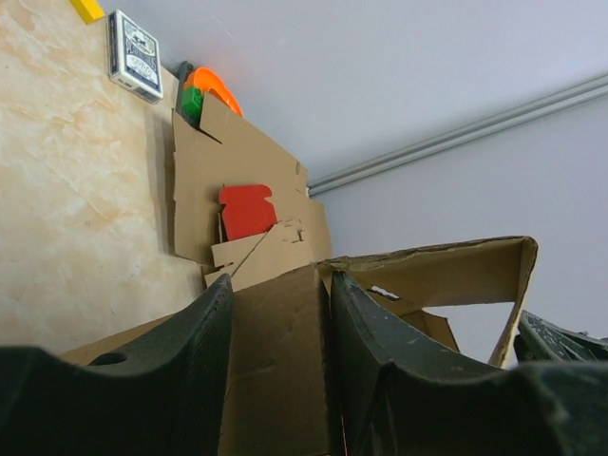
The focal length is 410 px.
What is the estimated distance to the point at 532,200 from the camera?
0.781m

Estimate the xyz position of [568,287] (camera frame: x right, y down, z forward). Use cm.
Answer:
(45.1, 10.2, 71.8)

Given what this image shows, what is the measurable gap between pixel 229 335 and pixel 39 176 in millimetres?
306

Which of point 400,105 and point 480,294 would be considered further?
point 400,105

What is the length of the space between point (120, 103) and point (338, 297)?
1.394 feet

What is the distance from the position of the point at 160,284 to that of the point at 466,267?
0.342 meters

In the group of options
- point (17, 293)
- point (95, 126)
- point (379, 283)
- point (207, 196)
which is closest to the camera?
point (379, 283)

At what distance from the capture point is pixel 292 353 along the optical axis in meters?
0.119

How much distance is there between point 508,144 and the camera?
0.828 metres

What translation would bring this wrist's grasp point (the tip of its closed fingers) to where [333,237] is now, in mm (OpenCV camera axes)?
(74, 3, 784)

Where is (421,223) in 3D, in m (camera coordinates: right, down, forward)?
(0.240, -0.009, 0.857)

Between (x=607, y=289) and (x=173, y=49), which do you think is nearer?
(x=173, y=49)

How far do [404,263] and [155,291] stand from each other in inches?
12.79

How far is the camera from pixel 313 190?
0.980 meters

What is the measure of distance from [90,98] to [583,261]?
30.96 inches

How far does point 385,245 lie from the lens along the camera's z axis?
87.6 cm

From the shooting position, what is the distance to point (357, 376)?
86mm

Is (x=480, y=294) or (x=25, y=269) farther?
(x=25, y=269)

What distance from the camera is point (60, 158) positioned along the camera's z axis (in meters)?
0.358

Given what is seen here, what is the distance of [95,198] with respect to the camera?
15.02 inches

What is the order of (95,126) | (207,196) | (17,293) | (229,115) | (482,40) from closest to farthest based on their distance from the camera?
(17,293) < (95,126) < (207,196) < (229,115) < (482,40)

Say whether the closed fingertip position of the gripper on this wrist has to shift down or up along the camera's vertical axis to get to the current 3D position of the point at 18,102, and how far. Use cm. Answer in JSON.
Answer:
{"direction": "up", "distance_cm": 12.7}

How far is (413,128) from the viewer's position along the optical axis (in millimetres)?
841

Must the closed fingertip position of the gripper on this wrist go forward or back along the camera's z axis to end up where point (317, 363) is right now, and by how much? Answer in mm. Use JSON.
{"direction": "back", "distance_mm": 35}

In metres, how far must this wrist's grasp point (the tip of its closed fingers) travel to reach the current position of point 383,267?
0.041

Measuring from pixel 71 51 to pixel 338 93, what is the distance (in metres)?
0.424

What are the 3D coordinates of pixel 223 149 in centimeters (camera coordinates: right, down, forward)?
(-11.8, -11.4, 59.4)
